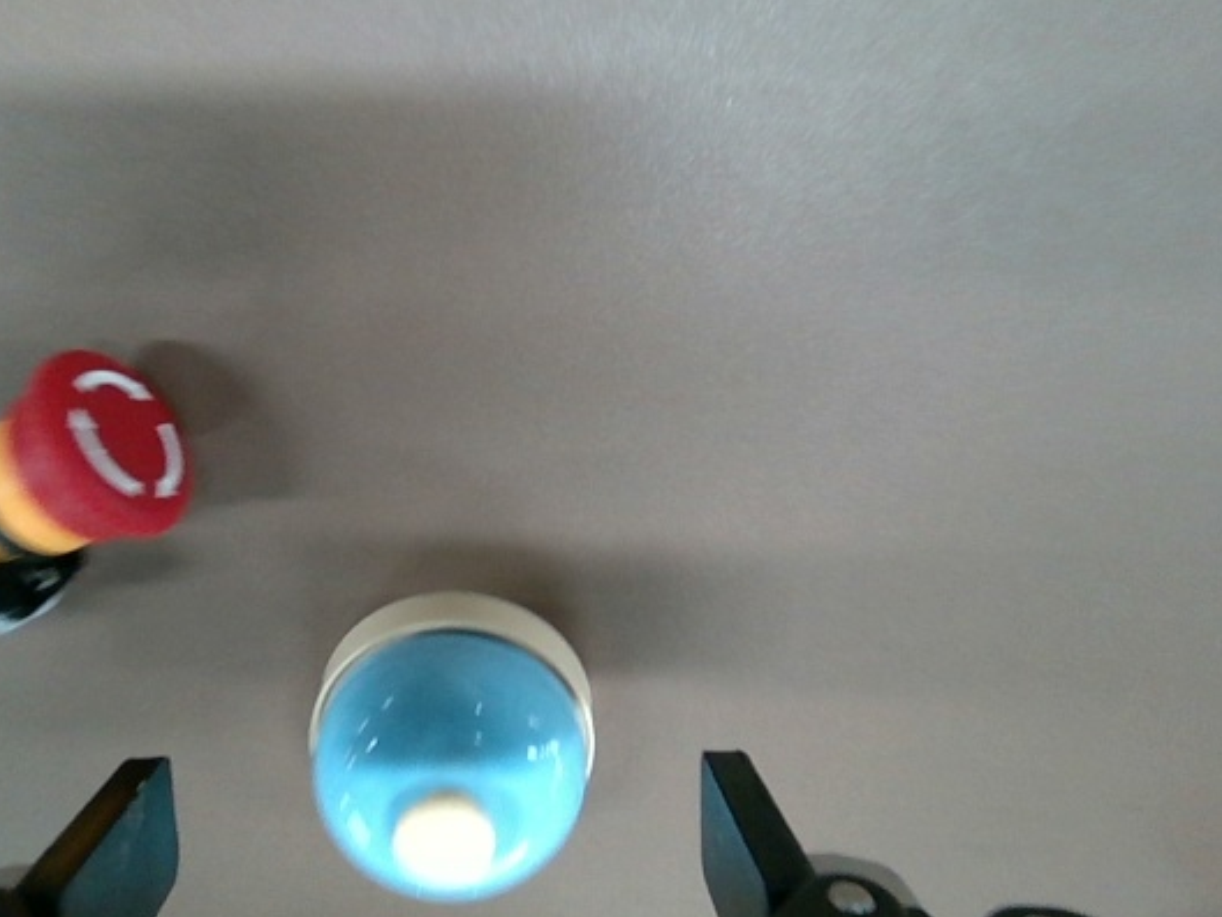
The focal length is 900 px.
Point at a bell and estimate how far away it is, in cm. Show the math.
Position in the image: (452, 746)
Opposite edges: (451, 593), (451, 901)
Span in the image = 901 - 593 = 308 px
Real span: about 6.2 cm
Depth = focal length * real span / span in the image = 900 * 6.2 / 308 = 18.1 cm
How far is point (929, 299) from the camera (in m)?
0.17
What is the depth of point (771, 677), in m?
0.20
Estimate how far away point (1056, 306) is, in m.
0.17
